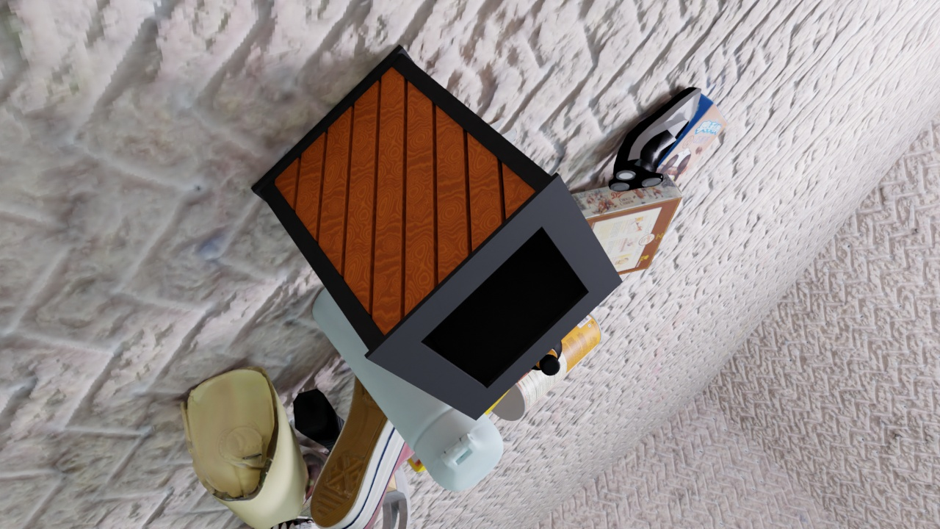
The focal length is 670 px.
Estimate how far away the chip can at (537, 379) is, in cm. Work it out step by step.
Edges: (500, 418), (598, 324)
Real size across the view ≈ 19.9 cm
Apparent size = sqrt((598 - 500)^2 + (418 - 324)^2) = 136 px
Distance = focal length * real size / apparent size = 670 * 19.9 / 136 = 98.0 cm
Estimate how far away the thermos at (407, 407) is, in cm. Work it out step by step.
Edges: (314, 302), (487, 475)
Real size across the view ≈ 20.8 cm
Apparent size = sqrt((487 - 314)^2 + (475 - 302)^2) = 245 px
Distance = focal length * real size / apparent size = 670 * 20.8 / 245 = 56.9 cm
